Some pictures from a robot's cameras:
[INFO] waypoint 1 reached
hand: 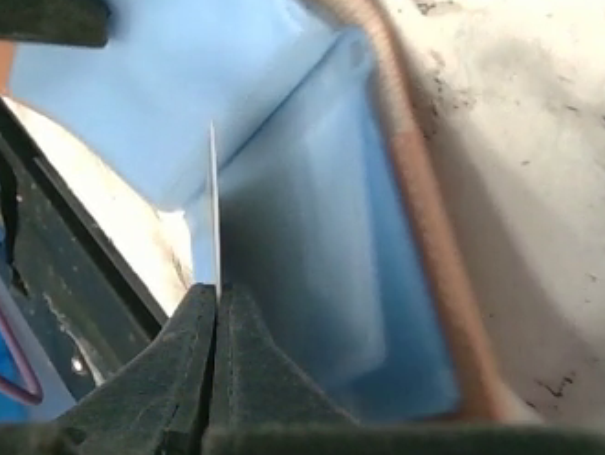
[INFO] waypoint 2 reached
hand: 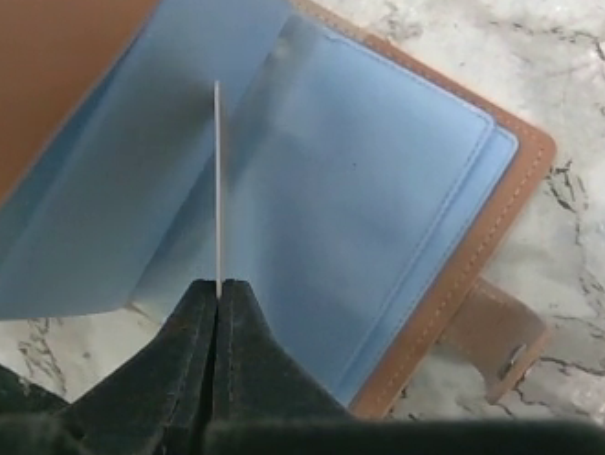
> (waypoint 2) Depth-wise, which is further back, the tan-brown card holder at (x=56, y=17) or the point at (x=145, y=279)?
the point at (x=145, y=279)
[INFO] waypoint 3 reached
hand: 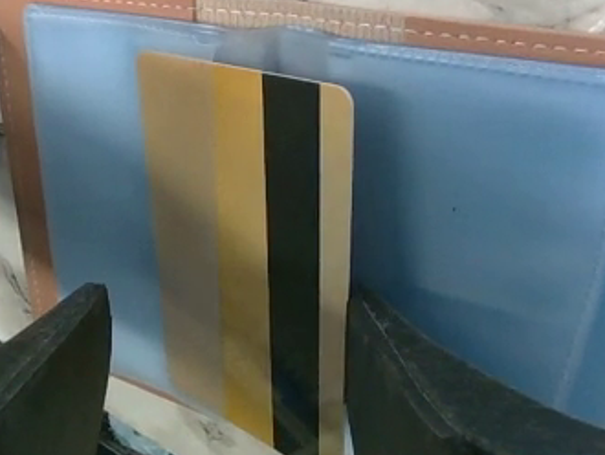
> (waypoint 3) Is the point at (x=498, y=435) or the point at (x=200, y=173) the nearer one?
the point at (x=498, y=435)
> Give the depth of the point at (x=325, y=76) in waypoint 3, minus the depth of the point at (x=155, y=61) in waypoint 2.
-0.024m
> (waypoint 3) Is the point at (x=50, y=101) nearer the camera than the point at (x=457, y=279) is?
no
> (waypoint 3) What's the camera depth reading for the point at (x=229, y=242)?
0.149m
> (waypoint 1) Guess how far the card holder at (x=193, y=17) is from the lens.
0.146m
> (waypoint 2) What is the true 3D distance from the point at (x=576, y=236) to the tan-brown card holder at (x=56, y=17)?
0.141m
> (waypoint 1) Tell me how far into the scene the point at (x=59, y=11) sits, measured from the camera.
0.146m
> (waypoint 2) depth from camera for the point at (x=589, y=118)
0.190m
